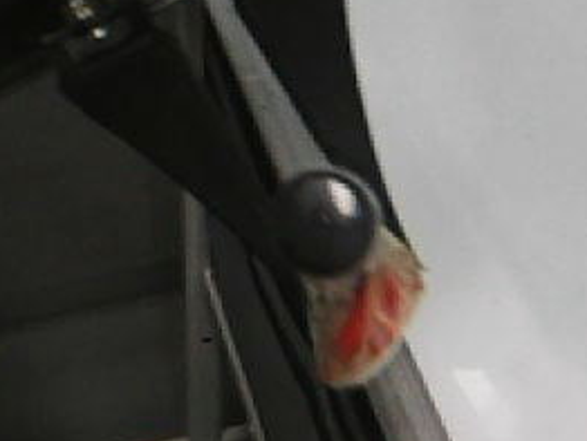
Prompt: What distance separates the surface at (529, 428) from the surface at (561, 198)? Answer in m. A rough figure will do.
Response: Around 0.08m, point to point.

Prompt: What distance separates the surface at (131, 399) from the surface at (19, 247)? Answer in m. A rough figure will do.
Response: Around 0.22m, point to point.

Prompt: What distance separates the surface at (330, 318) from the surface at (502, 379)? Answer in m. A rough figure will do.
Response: Around 0.17m, point to point.

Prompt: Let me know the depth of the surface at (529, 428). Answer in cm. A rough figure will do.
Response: 33cm, roughly.

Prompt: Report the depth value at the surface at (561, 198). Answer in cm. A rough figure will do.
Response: Somewhere near 37cm.

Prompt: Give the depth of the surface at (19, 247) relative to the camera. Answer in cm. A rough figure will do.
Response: Its depth is about 135cm.

